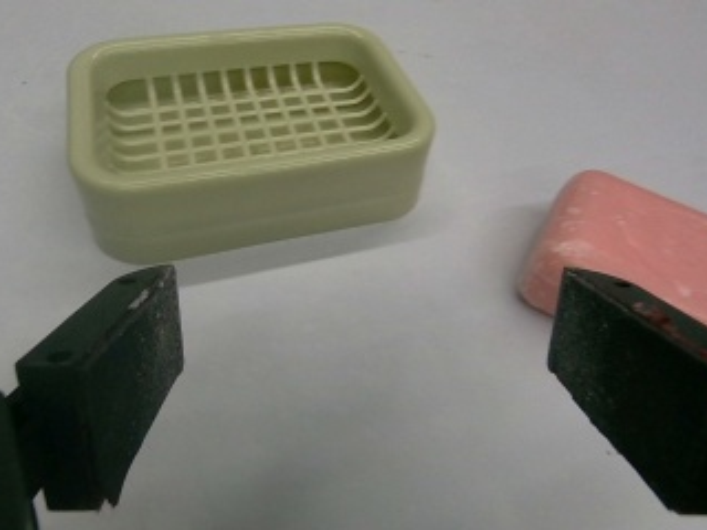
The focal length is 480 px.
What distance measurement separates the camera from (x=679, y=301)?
0.462 ft

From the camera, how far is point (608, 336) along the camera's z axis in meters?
0.080

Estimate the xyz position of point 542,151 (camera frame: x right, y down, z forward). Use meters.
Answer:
(0.084, -0.051, 0.221)

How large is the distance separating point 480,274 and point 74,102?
15.1cm

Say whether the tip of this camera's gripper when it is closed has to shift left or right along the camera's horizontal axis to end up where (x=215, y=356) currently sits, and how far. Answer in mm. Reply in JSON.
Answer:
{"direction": "left", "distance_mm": 44}

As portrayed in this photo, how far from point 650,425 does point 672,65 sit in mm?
291

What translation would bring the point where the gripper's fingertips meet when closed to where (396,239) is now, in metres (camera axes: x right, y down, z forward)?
(0.013, -0.016, 0.065)

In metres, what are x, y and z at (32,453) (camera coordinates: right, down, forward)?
(-0.043, 0.025, 0.060)

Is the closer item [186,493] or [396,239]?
[186,493]

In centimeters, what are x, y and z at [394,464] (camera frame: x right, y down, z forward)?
(1.1, 5.4, 13.0)

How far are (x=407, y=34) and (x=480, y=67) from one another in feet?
0.149

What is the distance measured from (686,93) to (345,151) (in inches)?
8.68

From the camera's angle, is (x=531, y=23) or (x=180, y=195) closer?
(x=180, y=195)

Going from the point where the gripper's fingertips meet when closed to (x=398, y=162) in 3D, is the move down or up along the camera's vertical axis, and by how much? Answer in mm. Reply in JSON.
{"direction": "up", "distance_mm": 41}

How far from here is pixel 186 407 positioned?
0.130 metres

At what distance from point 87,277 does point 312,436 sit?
0.292 feet

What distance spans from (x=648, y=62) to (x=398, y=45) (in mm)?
146

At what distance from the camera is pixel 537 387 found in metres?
0.150

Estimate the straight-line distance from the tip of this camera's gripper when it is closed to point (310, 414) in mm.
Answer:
44

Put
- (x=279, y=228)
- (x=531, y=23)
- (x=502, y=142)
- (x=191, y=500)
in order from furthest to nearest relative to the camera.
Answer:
(x=531, y=23)
(x=502, y=142)
(x=279, y=228)
(x=191, y=500)

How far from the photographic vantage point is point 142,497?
11.5 cm

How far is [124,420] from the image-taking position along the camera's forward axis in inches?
2.69

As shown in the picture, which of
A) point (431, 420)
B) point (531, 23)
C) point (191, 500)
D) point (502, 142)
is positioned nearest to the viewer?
point (191, 500)

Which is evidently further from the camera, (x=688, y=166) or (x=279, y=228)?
(x=688, y=166)

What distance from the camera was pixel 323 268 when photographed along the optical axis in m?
0.165

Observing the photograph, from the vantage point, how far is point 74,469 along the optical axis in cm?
6.1

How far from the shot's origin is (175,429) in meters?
0.126
